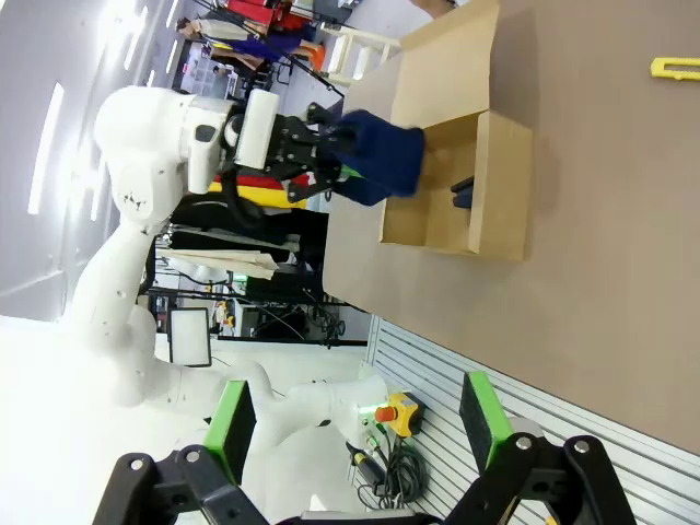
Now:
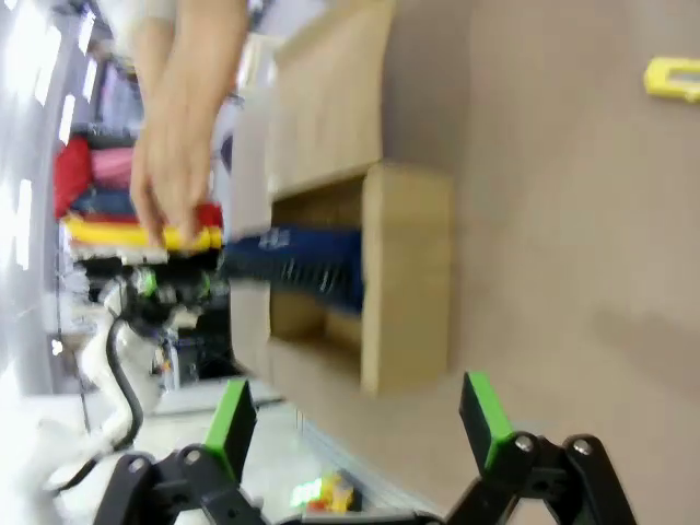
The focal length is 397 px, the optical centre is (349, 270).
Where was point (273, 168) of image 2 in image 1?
[400, 118]
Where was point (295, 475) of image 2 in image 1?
[364, 396]
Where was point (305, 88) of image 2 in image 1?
[431, 62]
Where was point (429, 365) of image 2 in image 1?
[510, 250]
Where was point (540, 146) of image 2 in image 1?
[589, 108]
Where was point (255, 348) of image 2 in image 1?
[350, 273]
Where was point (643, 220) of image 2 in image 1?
[648, 150]
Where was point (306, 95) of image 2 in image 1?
[432, 67]
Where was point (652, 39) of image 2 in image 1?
[658, 46]
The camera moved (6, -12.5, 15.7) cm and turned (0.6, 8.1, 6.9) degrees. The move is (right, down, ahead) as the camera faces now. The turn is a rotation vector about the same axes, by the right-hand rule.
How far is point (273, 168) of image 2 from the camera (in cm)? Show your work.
In image 1: (400, 118)
Lens distortion: too large to triangulate
Estimated depth ≈ 48.3 cm
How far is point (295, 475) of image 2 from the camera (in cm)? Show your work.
In image 1: (364, 396)
Lens distortion: too large to triangulate
Estimated depth ≈ 79.0 cm
